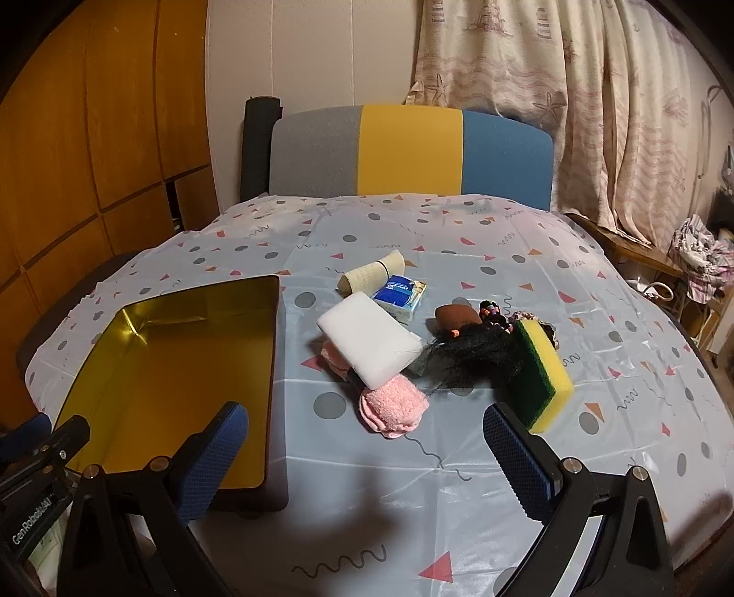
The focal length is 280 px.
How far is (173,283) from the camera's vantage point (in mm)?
460

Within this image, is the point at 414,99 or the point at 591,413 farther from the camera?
the point at 414,99

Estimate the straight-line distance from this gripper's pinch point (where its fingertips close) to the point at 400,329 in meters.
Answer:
0.124

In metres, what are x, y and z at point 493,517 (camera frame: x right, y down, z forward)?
(0.102, 0.156, 0.167)

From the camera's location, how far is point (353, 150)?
906mm

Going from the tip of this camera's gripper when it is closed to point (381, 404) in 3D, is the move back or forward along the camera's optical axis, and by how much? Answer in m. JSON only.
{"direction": "forward", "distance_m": 0.097}

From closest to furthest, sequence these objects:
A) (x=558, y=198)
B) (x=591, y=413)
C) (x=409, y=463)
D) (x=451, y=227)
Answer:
(x=409, y=463) → (x=591, y=413) → (x=451, y=227) → (x=558, y=198)

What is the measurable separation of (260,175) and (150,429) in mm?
1164

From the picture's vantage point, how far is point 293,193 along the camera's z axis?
1.014 metres

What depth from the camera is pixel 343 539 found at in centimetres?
16.0

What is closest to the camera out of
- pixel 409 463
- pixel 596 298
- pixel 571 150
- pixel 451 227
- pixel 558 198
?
pixel 409 463

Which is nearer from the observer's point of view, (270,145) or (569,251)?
(569,251)

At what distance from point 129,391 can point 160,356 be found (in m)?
0.067

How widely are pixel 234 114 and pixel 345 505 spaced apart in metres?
1.629

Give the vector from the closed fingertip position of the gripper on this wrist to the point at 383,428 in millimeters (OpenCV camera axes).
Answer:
(14, 53, 95)

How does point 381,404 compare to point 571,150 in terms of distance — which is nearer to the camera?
point 381,404

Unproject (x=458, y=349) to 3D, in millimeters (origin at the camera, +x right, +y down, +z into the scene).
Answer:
(84, 26, 244)

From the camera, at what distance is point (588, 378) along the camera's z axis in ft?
0.908

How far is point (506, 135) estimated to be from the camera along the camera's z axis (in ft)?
2.558

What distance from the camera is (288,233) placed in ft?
1.988

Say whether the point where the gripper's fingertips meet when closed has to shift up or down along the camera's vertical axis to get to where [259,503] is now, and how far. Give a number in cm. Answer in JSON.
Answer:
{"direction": "down", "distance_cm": 9.0}

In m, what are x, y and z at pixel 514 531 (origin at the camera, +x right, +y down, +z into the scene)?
(0.119, 0.167, 0.153)

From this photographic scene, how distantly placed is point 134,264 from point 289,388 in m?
0.647

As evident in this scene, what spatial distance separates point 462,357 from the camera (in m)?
0.239

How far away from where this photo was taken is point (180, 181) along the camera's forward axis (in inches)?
39.57

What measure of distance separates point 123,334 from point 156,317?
2.59 inches

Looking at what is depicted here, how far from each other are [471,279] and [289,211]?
540 mm
